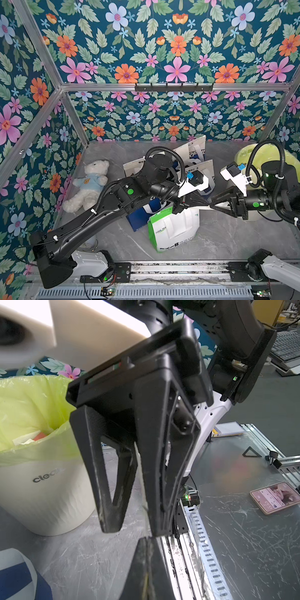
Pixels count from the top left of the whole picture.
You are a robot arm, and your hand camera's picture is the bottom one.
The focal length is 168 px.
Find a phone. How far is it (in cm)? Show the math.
Location: (277, 497)
Edges: (272, 485), (281, 509)
Size in the image = sqrt((281 - 272)**2 + (509 - 485)**2) = 26 px
Physical size ~ 8.4 cm
Distance = focal length * physical size / size in the image = 168 * 8.4 / 26 = 54.3 cm
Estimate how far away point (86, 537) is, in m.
0.45
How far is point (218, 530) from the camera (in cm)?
48.1
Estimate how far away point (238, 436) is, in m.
0.81
